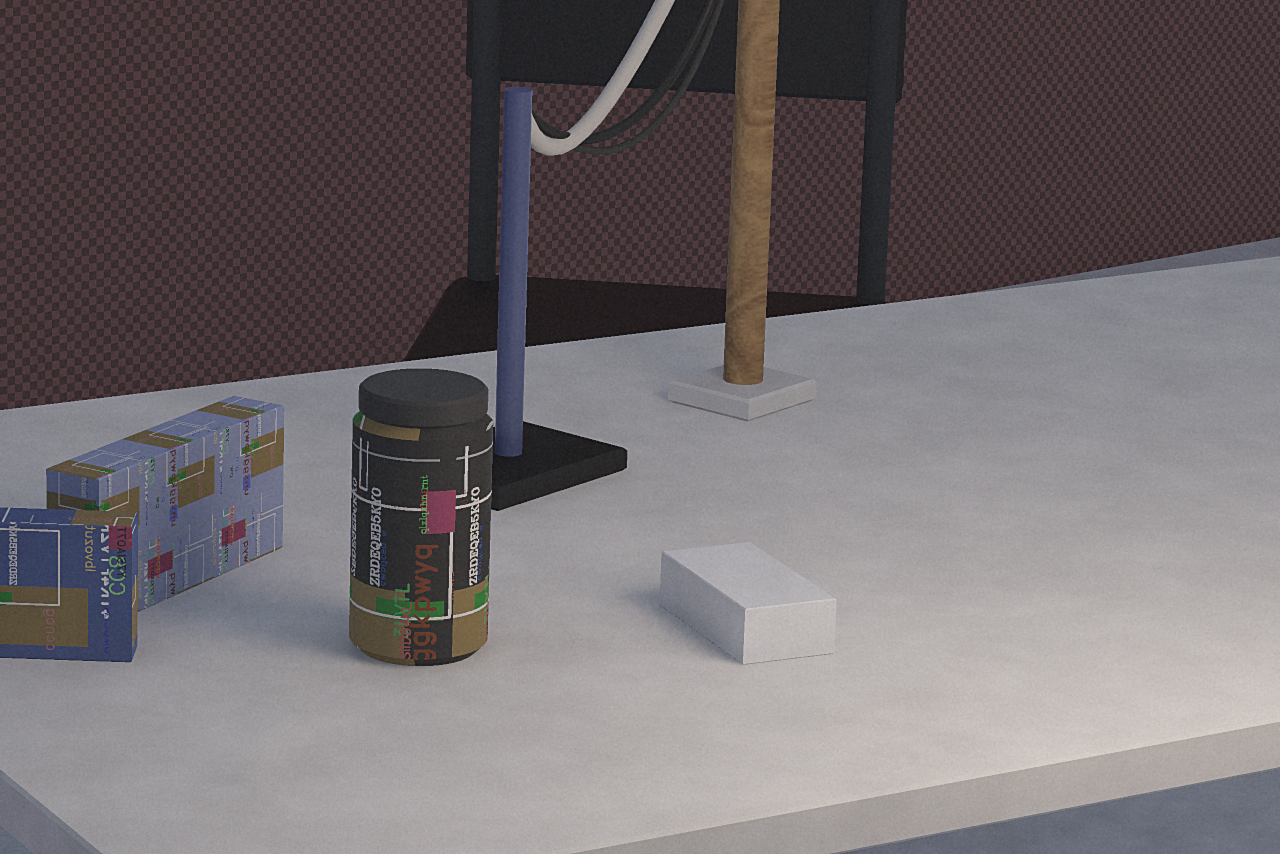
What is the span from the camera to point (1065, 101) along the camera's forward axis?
621.4cm

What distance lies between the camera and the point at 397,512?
7.722 ft

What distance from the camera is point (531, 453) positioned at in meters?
2.72

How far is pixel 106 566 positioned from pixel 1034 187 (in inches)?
156.30

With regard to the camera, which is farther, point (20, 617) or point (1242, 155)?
point (1242, 155)

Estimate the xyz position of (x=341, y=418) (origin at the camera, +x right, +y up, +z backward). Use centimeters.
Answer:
(-19.0, 0.5, -283.2)

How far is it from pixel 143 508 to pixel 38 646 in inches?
4.38

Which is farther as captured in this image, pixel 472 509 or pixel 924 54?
pixel 924 54

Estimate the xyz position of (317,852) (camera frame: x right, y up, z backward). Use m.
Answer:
(-0.154, -0.203, -2.122)

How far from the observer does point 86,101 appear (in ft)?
17.02

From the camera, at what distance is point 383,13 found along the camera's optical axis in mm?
5429

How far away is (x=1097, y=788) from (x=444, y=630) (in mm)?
358

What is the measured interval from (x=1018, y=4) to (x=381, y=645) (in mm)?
3854

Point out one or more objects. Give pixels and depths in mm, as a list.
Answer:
- box (188,492): 2475 mm

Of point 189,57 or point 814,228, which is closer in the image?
point 189,57

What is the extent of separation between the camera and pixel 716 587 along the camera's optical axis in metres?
2.43

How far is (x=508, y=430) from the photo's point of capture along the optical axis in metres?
2.71

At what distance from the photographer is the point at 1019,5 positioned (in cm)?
611.2
